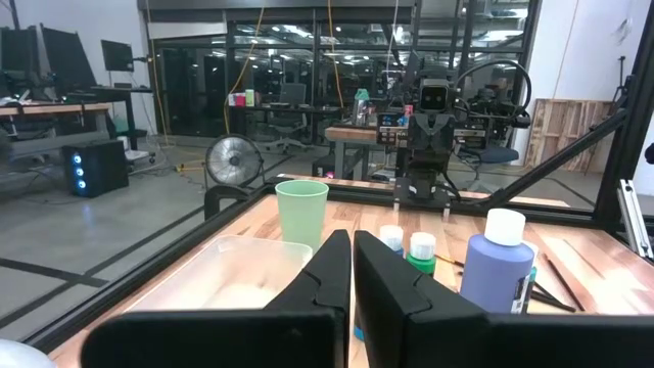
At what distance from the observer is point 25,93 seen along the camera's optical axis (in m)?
3.26

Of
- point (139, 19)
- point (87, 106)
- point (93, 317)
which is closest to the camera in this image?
point (93, 317)

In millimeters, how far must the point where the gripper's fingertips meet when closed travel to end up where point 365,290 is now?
24

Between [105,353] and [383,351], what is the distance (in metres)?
0.06

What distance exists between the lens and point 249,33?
175.13 inches

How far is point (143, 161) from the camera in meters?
4.16

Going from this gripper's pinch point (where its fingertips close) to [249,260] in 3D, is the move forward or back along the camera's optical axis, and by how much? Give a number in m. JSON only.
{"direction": "forward", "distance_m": 0.325}

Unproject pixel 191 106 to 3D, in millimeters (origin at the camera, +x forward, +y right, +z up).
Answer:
(4894, -2042, 1198)

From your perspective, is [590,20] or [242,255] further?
[590,20]

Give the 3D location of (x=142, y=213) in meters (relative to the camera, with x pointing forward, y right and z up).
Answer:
(2.847, -1.615, -0.221)

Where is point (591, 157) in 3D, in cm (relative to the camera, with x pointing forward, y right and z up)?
(367.4, 293.9, 33.2)

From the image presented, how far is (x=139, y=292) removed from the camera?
0.41 meters

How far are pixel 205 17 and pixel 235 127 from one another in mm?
1526

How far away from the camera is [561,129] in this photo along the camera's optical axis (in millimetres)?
3671

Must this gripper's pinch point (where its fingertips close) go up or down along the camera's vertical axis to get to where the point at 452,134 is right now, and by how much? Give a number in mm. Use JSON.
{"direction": "up", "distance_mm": 105}

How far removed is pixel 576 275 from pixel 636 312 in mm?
83

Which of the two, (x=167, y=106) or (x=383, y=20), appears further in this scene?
(x=167, y=106)

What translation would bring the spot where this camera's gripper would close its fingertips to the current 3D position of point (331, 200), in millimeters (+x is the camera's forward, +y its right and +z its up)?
(665, -5, -12)

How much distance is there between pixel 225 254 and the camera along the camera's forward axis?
17.10 inches

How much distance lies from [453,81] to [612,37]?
420.0cm

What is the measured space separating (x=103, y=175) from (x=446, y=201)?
138.61 inches

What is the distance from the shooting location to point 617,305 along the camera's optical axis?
0.42 m

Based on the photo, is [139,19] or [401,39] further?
[139,19]

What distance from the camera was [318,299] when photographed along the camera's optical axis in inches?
2.45

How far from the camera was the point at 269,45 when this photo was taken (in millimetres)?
4431

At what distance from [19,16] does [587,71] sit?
6.06 m

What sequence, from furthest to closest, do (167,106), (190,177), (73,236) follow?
(167,106) → (190,177) → (73,236)
